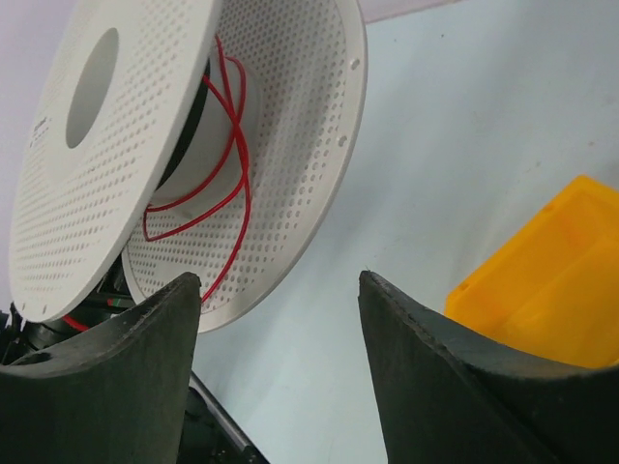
more distant: the surface at (434, 413) or the surface at (7, 99) - the surface at (7, 99)
which nearer the surface at (168, 390) vs the surface at (596, 48) - the surface at (168, 390)
3D dist the surface at (7, 99) to the surface at (239, 362) - 516 mm
spatial distance the surface at (487, 91) to the surface at (585, 445) - 563 mm
camera range to the surface at (585, 445) - 45 mm
the surface at (487, 91) camera distance - 535 mm
the surface at (239, 362) depth (from camera) - 592 mm
